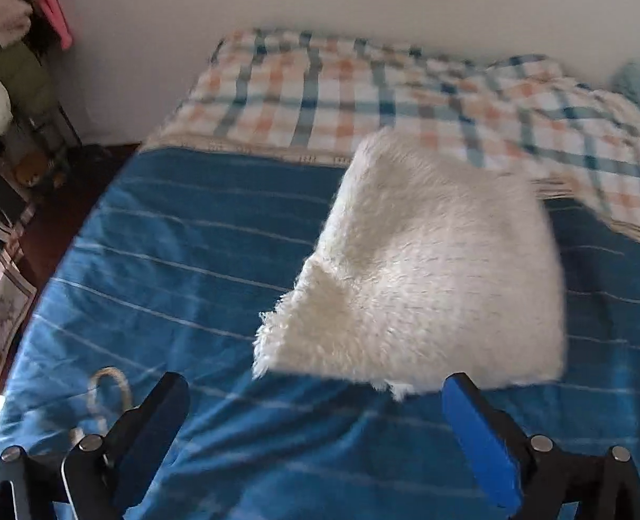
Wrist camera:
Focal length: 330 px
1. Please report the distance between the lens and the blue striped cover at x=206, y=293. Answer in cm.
35.3
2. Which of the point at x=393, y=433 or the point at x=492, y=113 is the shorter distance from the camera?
point at x=393, y=433
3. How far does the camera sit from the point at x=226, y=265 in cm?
37.2
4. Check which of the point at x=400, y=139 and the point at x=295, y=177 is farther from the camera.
point at x=295, y=177
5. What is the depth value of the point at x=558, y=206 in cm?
38.2
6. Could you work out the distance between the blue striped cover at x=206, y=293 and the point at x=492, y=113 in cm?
55.7
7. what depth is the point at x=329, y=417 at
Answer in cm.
28.0
